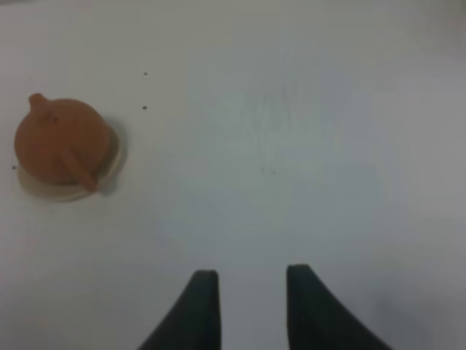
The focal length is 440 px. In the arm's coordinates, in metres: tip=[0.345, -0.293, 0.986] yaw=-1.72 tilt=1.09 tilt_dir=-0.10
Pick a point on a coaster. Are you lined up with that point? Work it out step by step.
Coaster: pixel (46, 189)
Going straight down, the gripper lands: below the picture
Offset right in the picture ~ -0.204 m
Offset up in the picture ~ 0.230 m
Picture right, in the arm's axes = (cos(yaw), sin(yaw)) = (cos(-1.72), sin(-1.72)) = (-0.149, -0.989)
Picture up, in the arm's axes = (-sin(yaw), cos(yaw)) = (0.989, -0.149)
Move = offset right * picture right + offset up * picture up = -0.204 * (-0.149, -0.989) + 0.230 * (0.989, -0.149) = (0.258, 0.167) m
Goal = tip + move = (0.345, -0.293) + (0.258, 0.167) = (0.603, -0.126) m
Length of the move = sqrt(0.258**2 + 0.167**2) = 0.307 m
Lined up (within 0.02 m)? 0.307 >= 0.02, so no
